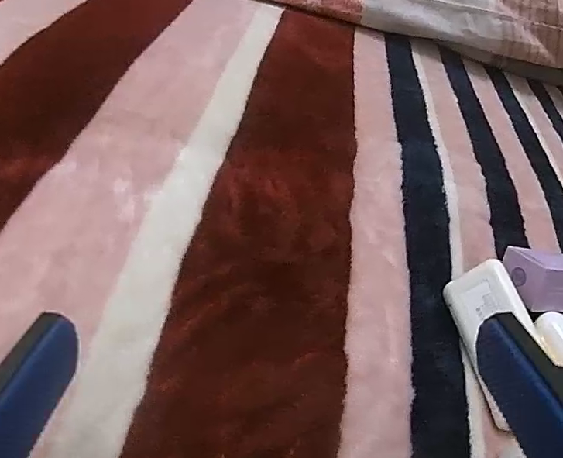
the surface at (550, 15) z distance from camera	43.8 cm.
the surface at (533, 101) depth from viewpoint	48.5 cm.
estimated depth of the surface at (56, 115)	22.9 cm.
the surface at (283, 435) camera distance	16.1 cm.
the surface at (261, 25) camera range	38.0 cm.
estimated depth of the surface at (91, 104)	24.5 cm.
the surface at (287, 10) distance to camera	42.4 cm.
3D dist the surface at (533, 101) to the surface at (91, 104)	47.4 cm.
